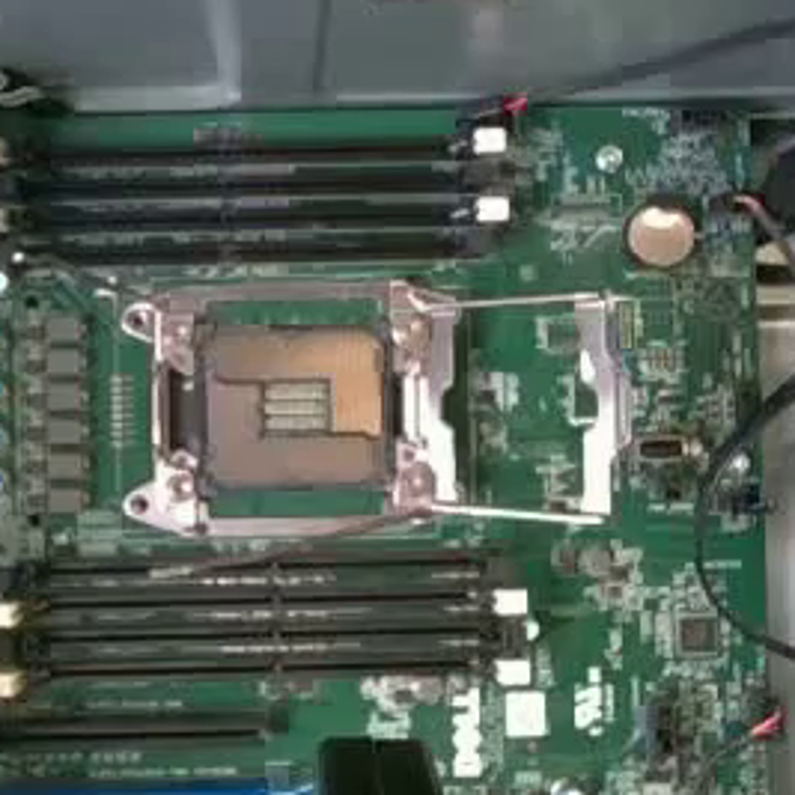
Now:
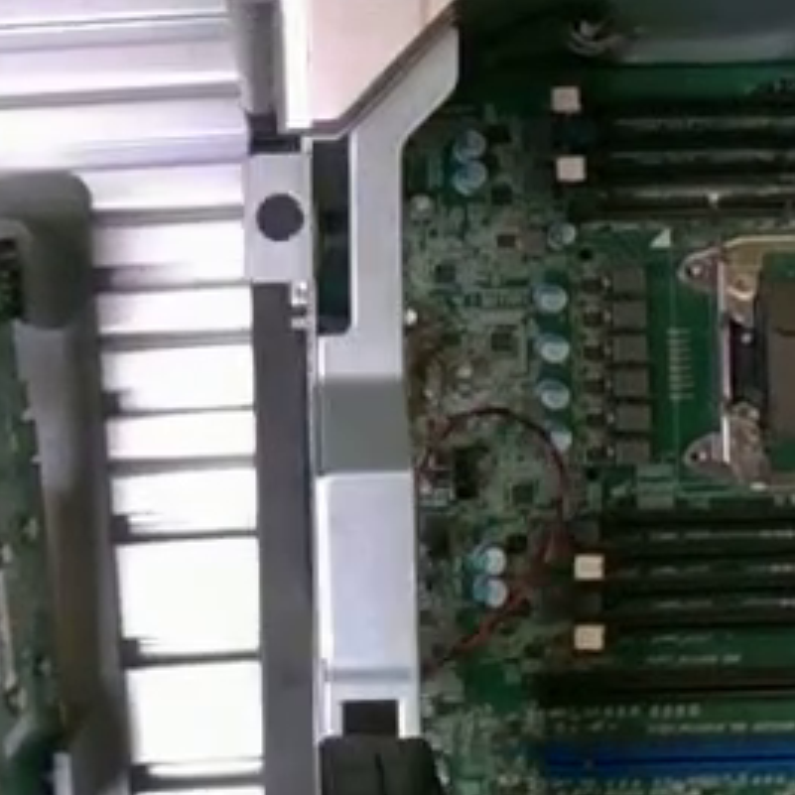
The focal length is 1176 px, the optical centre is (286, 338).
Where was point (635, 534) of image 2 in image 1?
[75, 581]
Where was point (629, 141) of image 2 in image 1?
[72, 189]
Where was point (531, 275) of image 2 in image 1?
out of view
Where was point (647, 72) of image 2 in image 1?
[94, 121]
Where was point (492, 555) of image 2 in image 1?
out of view
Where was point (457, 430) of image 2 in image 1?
out of view
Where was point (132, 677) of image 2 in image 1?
out of view
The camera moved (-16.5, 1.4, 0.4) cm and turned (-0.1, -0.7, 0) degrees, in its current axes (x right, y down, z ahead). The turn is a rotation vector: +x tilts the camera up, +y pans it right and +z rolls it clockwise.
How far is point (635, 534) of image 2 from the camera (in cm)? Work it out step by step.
Match in image 1: (75, 581)
Lens distortion: small
Corrected for the turn = (75, 581) rotated by (0.1, 0.7, 0) degrees = (90, 578)
Parallax in x = 90 - 635 = -545 px
Pixels from centre = 90 - 286 = -196 px
Depth = (focal length * move right - pixels from centre * move ahead) / parallax = (1176 * (-16.5) - (-196) * 0.4) / (-545) = (-19404 - (-78.4)) / (-545) = -19325.6 / (-545) = 35.5 cm
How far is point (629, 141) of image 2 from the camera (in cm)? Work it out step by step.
Match in image 1: (72, 189)
Lens distortion: small
Corrected for the turn = (72, 189) rotated by (0.1, 0.7, 0) degrees = (87, 187)
Parallax in x = 87 - 629 = -542 px
Pixels from centre = 87 - 286 = -199 px
Depth = (focal length * move right - pixels from centre * move ahead) / parallax = (1176 * (-16.5) - (-199) * 0.4) / (-542) = (-19404 - (-79.6)) / (-542) = -19324.4 / (-542) = 35.7 cm
